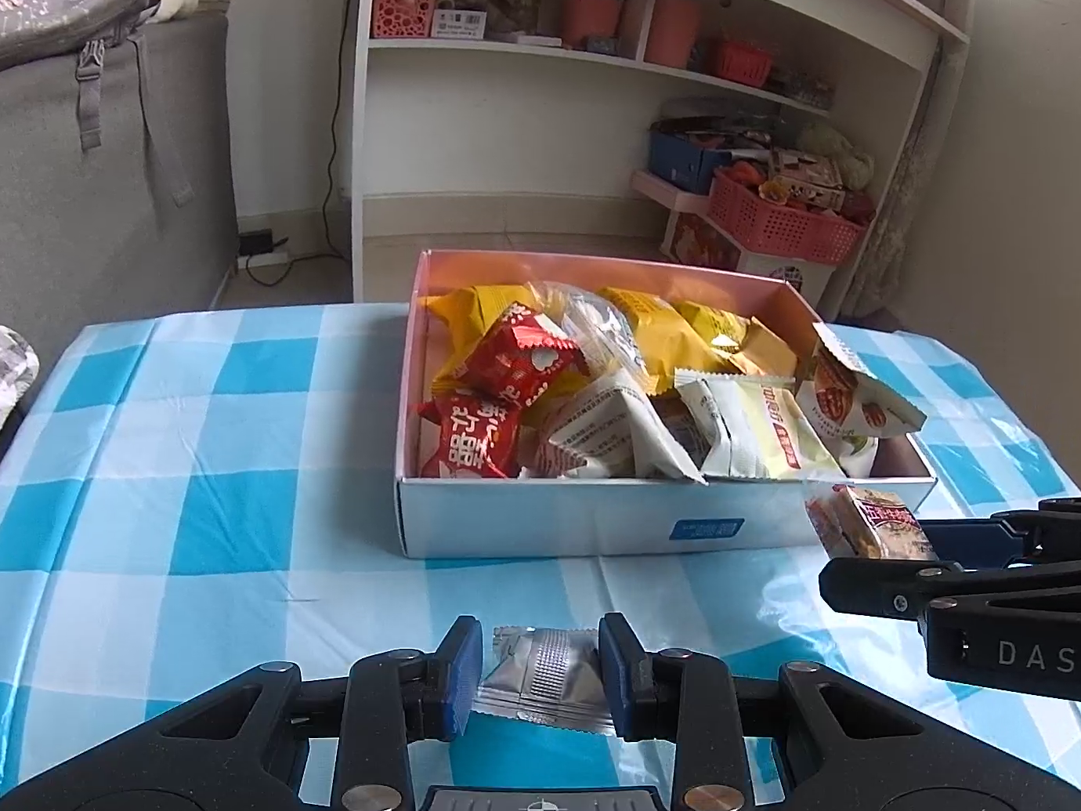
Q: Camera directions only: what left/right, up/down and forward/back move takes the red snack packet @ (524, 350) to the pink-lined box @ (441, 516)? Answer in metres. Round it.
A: 0.03 metres left / 0.06 metres down / 0.00 metres back
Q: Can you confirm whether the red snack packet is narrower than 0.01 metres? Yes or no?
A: no
